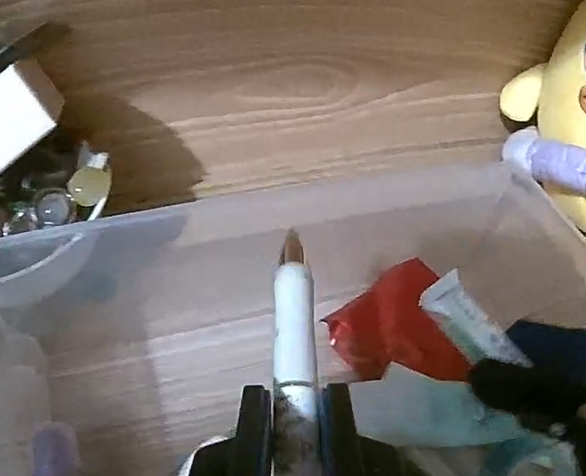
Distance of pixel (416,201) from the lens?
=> The camera is separated from pixel (416,201) by 23.1 centimeters.
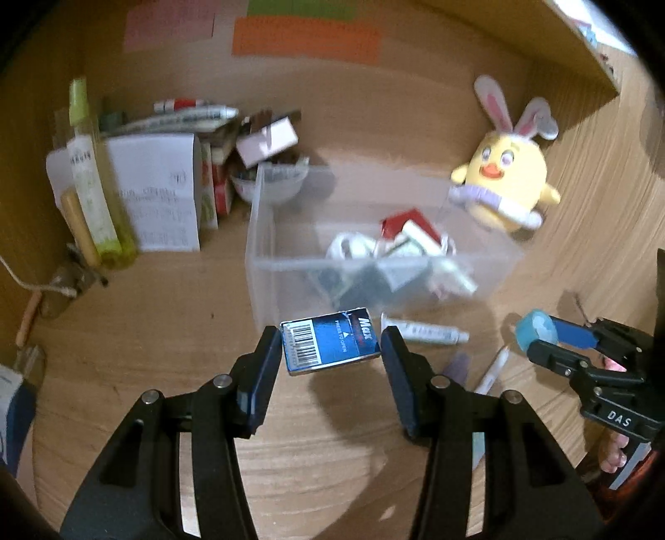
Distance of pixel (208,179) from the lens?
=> The camera is separated from pixel (208,179) by 25.6 centimeters.
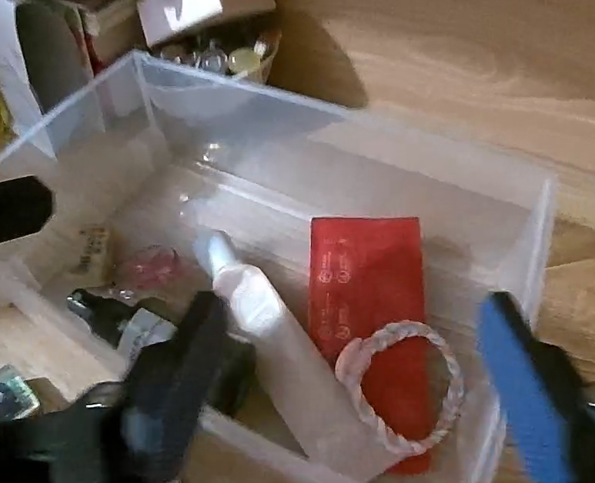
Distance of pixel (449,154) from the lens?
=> The camera is separated from pixel (449,154) by 21.2 centimeters.
